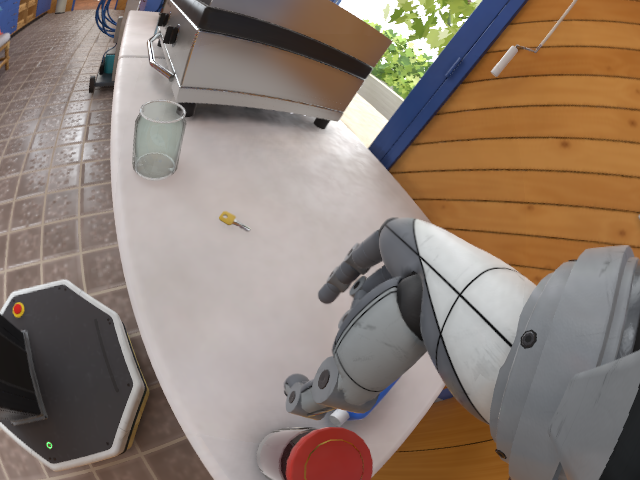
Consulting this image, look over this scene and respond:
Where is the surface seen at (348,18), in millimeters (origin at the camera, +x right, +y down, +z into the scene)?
(65, -501, 445)

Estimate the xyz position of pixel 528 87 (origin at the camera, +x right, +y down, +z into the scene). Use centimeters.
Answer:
(58.2, -42.6, 48.1)

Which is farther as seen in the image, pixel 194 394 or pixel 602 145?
pixel 602 145

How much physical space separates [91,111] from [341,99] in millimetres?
1872

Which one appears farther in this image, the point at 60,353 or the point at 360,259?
the point at 60,353

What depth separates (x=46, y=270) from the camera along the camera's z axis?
652 mm

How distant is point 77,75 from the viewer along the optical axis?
132.8cm

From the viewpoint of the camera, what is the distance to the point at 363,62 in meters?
0.633

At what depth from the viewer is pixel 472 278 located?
0.207 feet

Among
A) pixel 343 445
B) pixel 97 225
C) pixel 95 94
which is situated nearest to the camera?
pixel 343 445

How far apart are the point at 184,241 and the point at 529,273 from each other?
840 millimetres

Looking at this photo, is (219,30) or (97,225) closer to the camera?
(219,30)

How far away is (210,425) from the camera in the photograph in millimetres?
201

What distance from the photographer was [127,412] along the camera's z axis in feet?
1.439

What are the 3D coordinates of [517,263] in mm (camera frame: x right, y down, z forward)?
(577, 69, 616)

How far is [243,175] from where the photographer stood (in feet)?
1.488

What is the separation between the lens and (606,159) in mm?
364

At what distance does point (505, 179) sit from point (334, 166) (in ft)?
1.616

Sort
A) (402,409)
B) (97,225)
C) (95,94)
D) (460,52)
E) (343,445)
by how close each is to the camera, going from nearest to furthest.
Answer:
(343,445)
(402,409)
(460,52)
(97,225)
(95,94)

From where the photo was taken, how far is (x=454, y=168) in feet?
2.340

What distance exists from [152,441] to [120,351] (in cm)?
37.4

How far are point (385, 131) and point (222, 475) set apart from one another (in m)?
0.963

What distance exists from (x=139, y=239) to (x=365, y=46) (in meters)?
0.657
